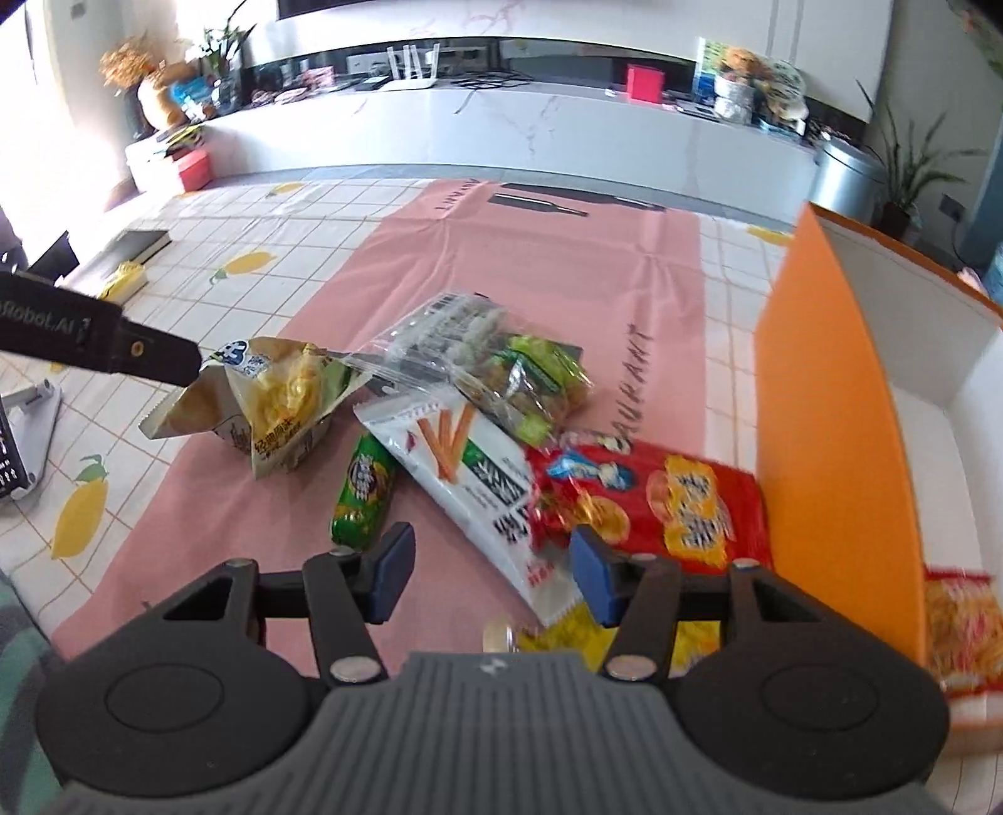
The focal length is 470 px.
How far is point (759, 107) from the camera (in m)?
1.199
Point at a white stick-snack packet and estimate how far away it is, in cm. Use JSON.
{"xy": [461, 459], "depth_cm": 21.8}
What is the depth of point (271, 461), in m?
0.201
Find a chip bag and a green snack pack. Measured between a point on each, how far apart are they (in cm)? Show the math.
Chip bag: at (266, 394), depth ~ 21.3 cm
Green snack pack: at (363, 499), depth ~ 20.5 cm
Offset across the image ~ 7.2 cm
Depth offset = 21.3 - 20.5 = 0.8 cm
Distance = sqrt(offset across the image**2 + depth offset**2) = sqrt(7.2**2 + 0.8**2) = 7.2 cm
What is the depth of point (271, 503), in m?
0.223
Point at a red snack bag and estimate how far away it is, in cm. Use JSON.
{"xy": [649, 499], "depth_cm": 19.3}
